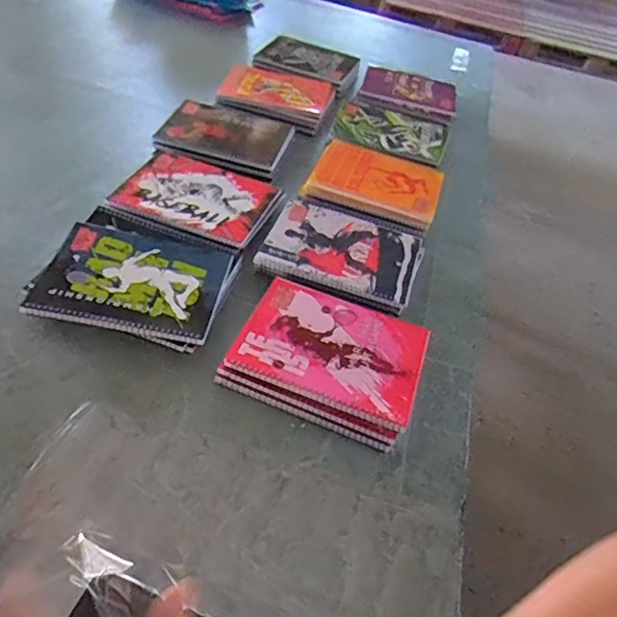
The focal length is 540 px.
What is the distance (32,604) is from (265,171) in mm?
683

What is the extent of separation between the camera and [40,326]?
23.16 inches

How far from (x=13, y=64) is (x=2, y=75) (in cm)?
6.2

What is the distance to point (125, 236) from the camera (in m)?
0.672

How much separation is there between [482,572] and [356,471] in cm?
111.6

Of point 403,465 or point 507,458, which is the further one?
point 507,458

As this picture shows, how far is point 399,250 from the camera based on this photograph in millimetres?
740

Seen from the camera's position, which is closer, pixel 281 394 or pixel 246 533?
pixel 246 533

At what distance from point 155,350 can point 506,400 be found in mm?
1645

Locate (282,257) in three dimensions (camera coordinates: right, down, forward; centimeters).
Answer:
(-3.3, -6.5, 68.9)

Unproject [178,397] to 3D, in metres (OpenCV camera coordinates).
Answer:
(-0.133, 0.091, 0.553)

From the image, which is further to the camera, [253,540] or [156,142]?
[156,142]

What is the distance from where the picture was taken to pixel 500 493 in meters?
1.977

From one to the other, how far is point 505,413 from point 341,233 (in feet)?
4.858

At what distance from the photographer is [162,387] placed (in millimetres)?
558

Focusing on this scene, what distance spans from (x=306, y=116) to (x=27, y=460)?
2.443 ft

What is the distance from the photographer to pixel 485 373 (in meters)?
1.902

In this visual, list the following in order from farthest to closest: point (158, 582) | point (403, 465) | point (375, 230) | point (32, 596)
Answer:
1. point (375, 230)
2. point (403, 465)
3. point (158, 582)
4. point (32, 596)

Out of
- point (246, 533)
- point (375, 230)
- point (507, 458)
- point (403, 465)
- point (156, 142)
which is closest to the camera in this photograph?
point (246, 533)

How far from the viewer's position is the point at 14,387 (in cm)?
53.0

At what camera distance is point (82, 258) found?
0.637 metres

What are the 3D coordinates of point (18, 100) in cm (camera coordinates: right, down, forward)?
(-54.4, -38.9, 100.8)

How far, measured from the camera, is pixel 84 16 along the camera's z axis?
1.357 m
